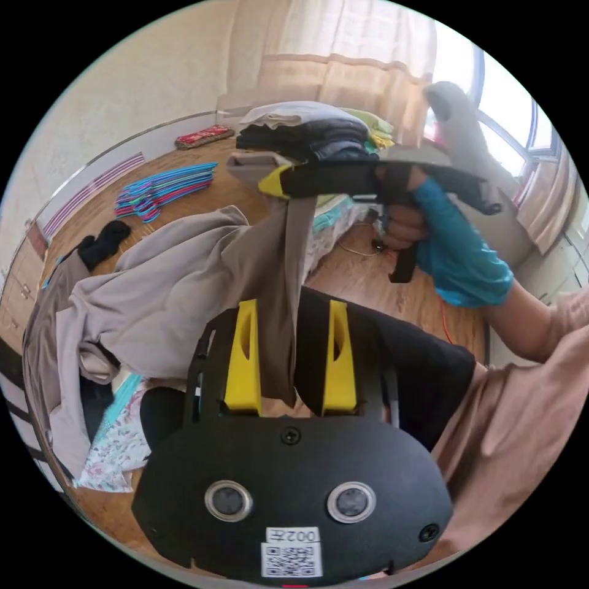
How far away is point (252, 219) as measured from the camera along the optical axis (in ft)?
1.421

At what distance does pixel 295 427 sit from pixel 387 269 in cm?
130.0

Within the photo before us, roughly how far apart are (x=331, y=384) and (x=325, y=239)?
0.663 meters

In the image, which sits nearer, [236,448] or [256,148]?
[236,448]

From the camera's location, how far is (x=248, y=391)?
0.064 meters

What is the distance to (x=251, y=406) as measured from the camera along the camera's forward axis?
0.060m

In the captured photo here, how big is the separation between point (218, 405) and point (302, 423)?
0.112 ft

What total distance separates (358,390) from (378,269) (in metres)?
1.229

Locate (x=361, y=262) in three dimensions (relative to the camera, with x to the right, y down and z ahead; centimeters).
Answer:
(45.0, -25.0, 114.0)

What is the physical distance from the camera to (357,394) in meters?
0.063

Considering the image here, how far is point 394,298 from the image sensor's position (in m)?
1.017

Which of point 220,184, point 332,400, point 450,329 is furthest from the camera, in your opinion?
point 450,329

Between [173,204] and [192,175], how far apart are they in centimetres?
12.7

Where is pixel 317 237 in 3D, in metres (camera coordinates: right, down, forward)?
(0.072, -0.214, 0.581)

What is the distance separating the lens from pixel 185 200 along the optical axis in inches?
19.46

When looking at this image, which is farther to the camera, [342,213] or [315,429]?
[342,213]

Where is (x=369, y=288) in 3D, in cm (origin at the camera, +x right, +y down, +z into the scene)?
(45.0, -6.4, 102.7)

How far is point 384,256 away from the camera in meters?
1.216

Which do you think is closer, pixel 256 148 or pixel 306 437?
pixel 306 437

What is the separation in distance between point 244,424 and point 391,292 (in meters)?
1.184

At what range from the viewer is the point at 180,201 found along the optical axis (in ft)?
1.621

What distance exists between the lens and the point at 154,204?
0.402 meters

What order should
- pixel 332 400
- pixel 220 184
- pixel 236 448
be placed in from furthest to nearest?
1. pixel 220 184
2. pixel 332 400
3. pixel 236 448
